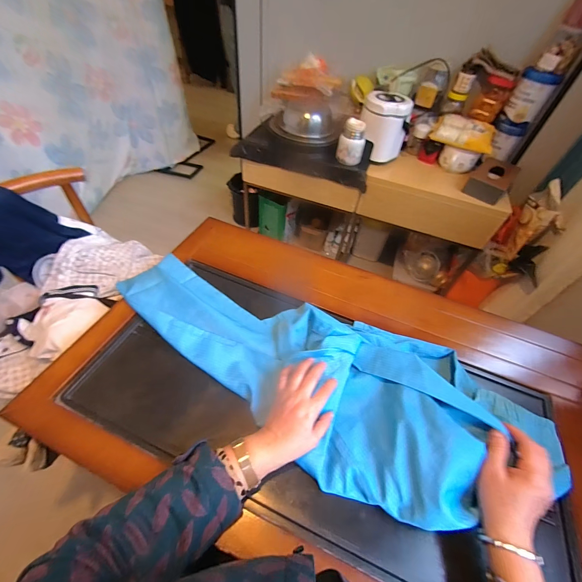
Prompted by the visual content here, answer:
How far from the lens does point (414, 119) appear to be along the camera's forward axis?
0.98 metres

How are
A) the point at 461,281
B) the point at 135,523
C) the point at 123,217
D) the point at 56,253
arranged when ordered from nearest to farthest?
the point at 135,523
the point at 56,253
the point at 461,281
the point at 123,217

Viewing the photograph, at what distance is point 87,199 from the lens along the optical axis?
131.0 centimetres

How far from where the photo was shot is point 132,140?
1.42 meters

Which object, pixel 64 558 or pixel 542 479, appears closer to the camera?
pixel 64 558

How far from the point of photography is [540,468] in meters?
0.33

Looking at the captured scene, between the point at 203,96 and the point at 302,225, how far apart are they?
119.1cm

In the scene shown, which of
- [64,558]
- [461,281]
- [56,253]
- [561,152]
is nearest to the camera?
[64,558]

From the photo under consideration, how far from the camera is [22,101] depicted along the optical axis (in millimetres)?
975

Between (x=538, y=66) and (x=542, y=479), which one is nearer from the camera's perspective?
(x=542, y=479)

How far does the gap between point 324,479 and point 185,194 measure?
1.54 metres

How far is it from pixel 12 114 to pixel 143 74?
1.920 ft

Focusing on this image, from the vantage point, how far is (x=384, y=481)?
0.38 metres

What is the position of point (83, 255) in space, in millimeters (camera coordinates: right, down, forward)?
(-486, -84, 661)

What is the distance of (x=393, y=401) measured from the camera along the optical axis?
1.409ft

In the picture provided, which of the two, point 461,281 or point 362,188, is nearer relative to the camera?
point 362,188

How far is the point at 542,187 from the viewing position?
37.31 inches

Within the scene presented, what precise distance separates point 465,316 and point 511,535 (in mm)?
364

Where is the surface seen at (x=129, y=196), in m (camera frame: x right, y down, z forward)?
(-0.847, -0.494, 1.478)

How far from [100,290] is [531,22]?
51.66 inches

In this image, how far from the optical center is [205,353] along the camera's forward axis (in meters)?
0.49

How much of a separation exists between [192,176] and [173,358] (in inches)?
55.00

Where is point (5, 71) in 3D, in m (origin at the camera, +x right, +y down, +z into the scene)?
(-0.910, -0.698, 0.899)
